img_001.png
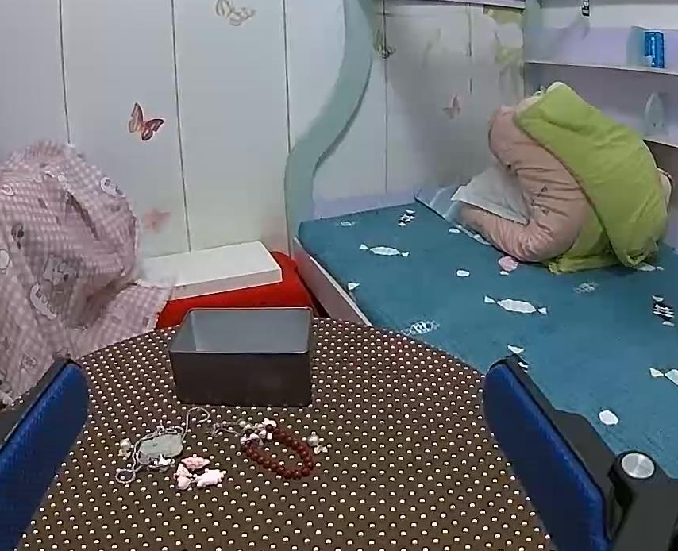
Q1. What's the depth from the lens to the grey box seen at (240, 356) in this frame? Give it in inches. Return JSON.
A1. {"value_in": 18.5}

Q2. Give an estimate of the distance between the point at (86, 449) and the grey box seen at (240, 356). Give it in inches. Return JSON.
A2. {"value_in": 7.3}

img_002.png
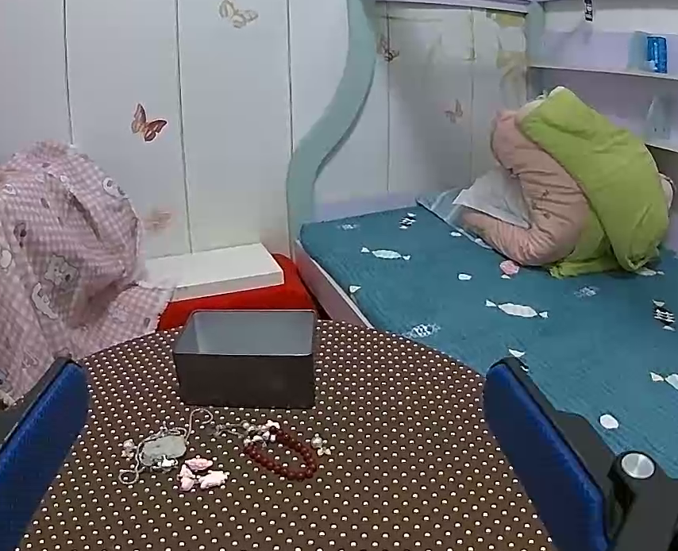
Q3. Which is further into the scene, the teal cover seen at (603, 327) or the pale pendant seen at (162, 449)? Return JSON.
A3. {"value": "teal cover"}

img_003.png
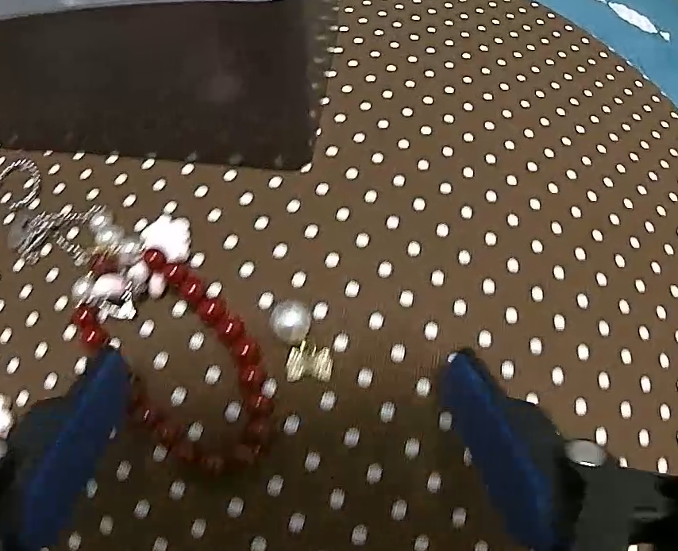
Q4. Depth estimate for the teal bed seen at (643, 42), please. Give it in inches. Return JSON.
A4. {"value_in": 26.4}

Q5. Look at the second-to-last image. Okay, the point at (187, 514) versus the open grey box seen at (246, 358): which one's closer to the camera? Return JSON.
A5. {"value": "point at (187, 514)"}

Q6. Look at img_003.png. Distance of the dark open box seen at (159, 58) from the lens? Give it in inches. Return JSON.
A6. {"value_in": 4.9}

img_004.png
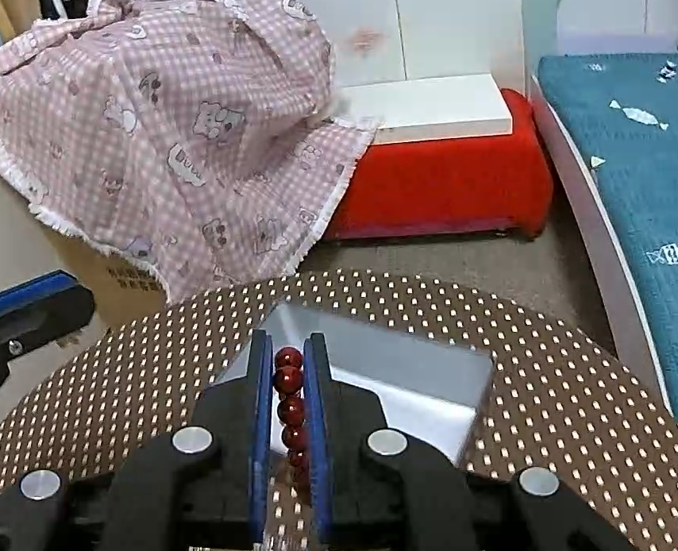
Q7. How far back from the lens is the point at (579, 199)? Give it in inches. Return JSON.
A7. {"value_in": 39.3}

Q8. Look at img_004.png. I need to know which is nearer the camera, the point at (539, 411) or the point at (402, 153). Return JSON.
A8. {"value": "point at (539, 411)"}

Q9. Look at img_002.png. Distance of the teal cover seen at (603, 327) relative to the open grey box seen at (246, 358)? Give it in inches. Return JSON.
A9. {"value_in": 40.0}

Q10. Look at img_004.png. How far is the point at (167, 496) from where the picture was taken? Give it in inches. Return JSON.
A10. {"value_in": 2.6}

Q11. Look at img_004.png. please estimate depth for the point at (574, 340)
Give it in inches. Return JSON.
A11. {"value_in": 12.8}

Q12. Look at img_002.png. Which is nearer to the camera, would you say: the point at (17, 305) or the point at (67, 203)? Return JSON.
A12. {"value": "point at (17, 305)"}

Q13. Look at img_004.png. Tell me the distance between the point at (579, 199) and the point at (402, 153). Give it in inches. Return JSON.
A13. {"value_in": 18.0}

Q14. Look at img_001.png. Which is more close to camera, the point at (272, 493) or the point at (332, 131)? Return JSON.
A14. {"value": "point at (272, 493)"}

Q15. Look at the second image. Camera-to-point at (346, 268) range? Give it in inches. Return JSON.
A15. {"value_in": 59.9}

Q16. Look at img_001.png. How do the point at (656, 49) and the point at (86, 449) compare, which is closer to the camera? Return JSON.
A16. {"value": "point at (86, 449)"}

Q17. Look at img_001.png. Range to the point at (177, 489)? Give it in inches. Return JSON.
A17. {"value_in": 15.1}

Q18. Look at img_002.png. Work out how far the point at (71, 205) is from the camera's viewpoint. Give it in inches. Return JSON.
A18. {"value_in": 47.0}

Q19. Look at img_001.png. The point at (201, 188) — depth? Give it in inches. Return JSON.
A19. {"value_in": 67.0}

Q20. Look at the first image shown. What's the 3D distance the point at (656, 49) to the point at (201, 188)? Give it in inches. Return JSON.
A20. {"value_in": 68.2}

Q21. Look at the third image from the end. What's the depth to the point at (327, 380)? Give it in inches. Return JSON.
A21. {"value_in": 21.4}

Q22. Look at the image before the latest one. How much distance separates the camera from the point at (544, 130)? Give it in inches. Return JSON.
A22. {"value_in": 7.0}

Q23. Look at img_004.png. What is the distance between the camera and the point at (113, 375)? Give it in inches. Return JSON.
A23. {"value_in": 14.7}

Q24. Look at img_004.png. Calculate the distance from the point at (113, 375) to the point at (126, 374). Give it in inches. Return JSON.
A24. {"value_in": 0.5}

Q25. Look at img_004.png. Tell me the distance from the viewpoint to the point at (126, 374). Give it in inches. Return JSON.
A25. {"value_in": 14.7}

